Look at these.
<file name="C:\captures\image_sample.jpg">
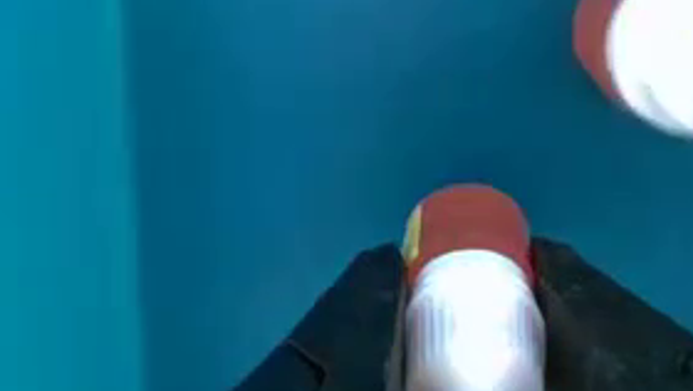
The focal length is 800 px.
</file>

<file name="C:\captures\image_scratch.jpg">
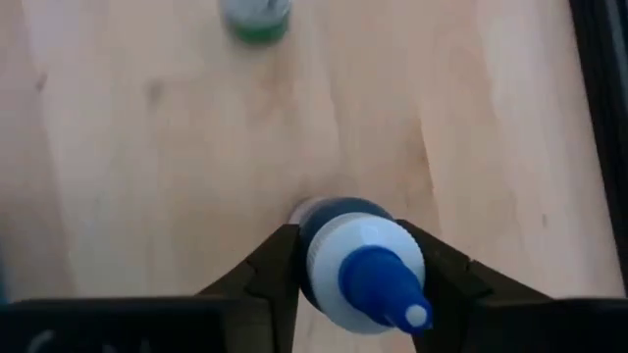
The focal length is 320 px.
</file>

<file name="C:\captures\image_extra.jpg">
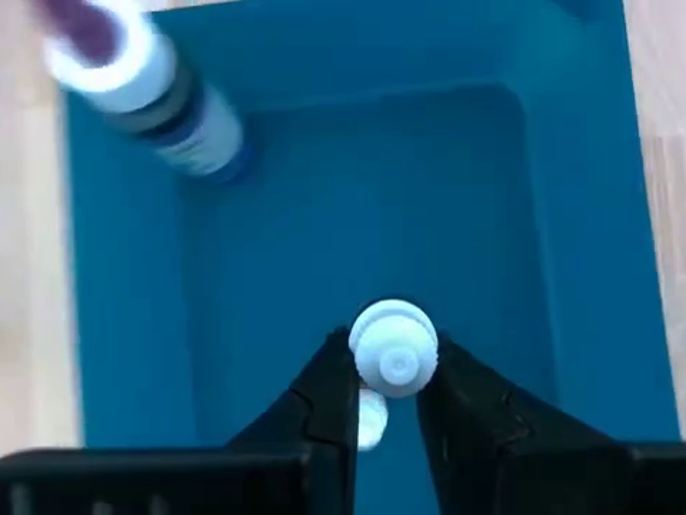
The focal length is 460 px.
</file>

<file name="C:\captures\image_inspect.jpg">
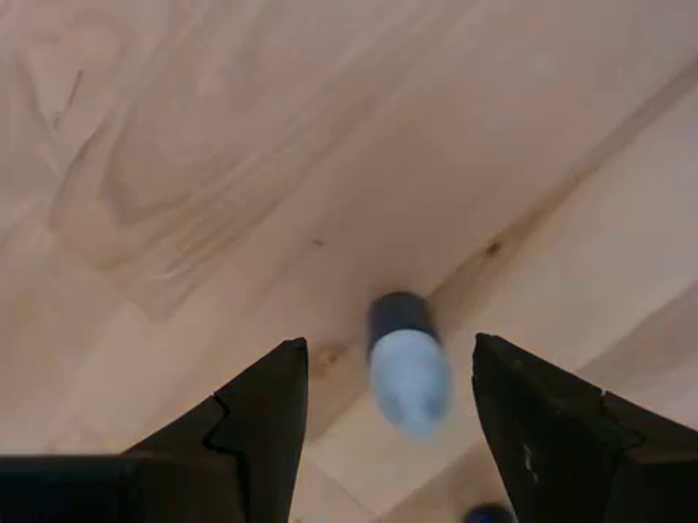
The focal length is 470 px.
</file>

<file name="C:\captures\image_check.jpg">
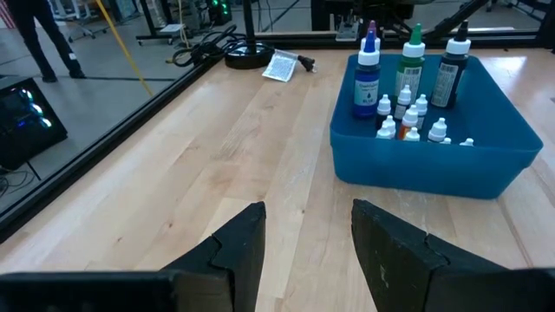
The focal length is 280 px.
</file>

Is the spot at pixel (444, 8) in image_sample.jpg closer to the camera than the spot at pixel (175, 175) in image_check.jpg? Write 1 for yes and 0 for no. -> 1
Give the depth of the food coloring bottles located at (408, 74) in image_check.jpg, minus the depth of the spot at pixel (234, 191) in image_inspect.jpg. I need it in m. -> 0.264
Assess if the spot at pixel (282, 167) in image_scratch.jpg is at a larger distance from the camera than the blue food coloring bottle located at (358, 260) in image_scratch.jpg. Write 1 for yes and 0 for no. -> 1
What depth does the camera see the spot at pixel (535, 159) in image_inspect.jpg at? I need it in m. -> 0.128
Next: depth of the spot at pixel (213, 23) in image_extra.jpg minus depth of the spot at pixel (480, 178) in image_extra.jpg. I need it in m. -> -0.044
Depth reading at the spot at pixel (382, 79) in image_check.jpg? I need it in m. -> 0.488
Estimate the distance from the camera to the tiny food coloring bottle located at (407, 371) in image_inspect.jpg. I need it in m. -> 0.115
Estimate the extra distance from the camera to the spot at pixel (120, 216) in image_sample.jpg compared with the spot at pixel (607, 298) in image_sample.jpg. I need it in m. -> 0.052
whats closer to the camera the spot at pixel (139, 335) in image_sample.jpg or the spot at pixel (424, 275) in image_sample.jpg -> spot at pixel (424, 275) in image_sample.jpg
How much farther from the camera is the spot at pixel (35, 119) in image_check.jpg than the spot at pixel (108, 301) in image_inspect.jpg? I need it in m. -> 1.554
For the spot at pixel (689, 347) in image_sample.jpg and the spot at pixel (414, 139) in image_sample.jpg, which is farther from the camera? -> spot at pixel (414, 139) in image_sample.jpg
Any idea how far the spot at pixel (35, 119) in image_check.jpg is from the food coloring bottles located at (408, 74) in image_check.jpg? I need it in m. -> 2.133
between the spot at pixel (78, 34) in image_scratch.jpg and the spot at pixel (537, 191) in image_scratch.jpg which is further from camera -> spot at pixel (537, 191) in image_scratch.jpg
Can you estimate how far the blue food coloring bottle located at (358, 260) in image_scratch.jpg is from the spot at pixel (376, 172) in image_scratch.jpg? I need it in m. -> 0.119
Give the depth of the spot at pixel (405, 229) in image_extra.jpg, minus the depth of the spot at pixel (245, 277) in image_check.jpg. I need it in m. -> 0.143
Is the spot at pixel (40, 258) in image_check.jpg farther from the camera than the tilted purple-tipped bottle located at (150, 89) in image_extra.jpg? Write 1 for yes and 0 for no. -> 1
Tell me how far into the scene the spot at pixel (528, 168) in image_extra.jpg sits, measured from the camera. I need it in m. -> 0.213
